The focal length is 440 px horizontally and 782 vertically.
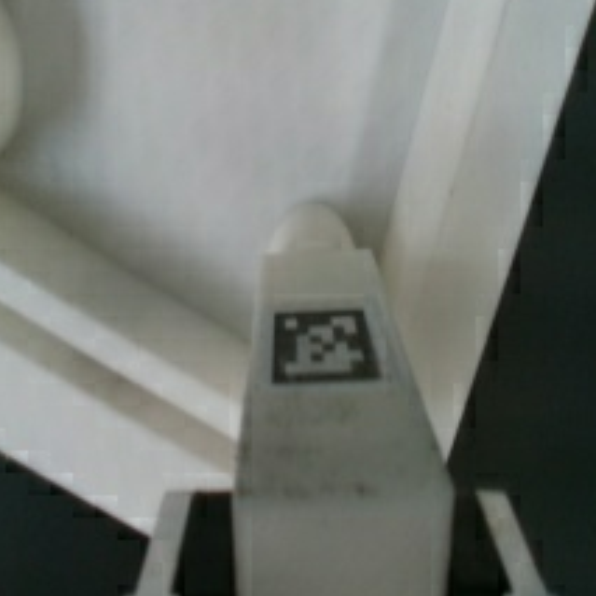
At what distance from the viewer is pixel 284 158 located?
0.468ft

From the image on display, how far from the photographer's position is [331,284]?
99 millimetres

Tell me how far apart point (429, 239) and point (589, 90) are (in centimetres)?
6.6

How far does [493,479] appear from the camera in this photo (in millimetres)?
167

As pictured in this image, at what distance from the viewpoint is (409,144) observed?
5.56 inches

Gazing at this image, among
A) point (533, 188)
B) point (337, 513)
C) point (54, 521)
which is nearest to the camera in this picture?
point (337, 513)

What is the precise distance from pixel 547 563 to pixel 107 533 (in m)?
0.171

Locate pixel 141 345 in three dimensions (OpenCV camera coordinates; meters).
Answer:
(-0.046, 0.008, 0.129)

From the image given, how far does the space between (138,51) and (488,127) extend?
0.103 meters

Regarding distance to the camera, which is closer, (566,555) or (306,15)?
(306,15)

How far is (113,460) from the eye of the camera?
5.27 inches

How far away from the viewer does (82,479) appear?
13.5 cm

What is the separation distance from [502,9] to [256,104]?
0.233ft

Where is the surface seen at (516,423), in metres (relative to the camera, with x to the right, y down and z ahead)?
(0.080, 0.026, 0.163)

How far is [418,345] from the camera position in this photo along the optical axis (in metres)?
0.127

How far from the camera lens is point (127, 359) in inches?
5.06

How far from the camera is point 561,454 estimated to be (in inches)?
6.51

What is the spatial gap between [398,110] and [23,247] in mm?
117

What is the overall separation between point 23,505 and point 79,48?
3.93 inches

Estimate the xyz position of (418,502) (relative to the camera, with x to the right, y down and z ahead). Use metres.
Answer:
(0.017, 0.016, 0.062)

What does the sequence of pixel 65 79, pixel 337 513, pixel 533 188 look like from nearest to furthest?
pixel 337 513
pixel 533 188
pixel 65 79

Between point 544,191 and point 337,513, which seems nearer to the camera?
point 337,513
